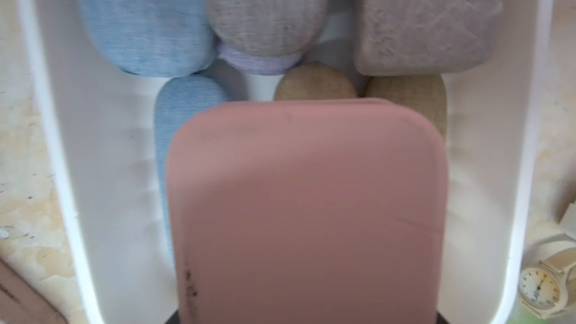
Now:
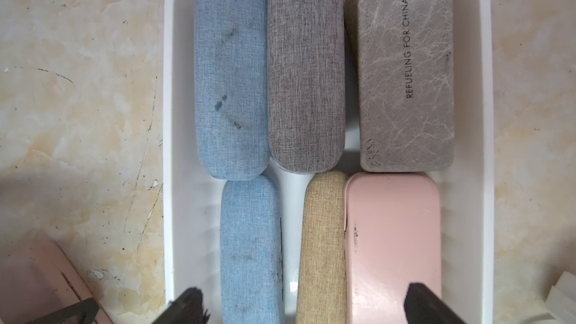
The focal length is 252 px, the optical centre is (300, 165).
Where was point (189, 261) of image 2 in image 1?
[108, 203]
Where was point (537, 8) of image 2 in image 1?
out of view
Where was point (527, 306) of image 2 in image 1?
[537, 228]
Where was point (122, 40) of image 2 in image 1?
out of view
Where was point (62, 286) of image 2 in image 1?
out of view
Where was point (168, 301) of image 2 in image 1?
[76, 258]
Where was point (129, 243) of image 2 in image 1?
[36, 189]
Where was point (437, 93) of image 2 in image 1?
out of view
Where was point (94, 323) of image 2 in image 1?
out of view
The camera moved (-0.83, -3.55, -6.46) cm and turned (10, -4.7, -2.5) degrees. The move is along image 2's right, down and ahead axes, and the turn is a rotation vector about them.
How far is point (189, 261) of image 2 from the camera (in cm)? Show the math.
Match in image 1: (108, 203)
Lens distortion: small, but non-square pixels can throw off triangulation
Depth ≈ 22.4 cm
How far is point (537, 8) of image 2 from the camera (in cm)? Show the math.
Match in image 1: out of view, so can't triangulate
Depth ≈ 25.6 cm
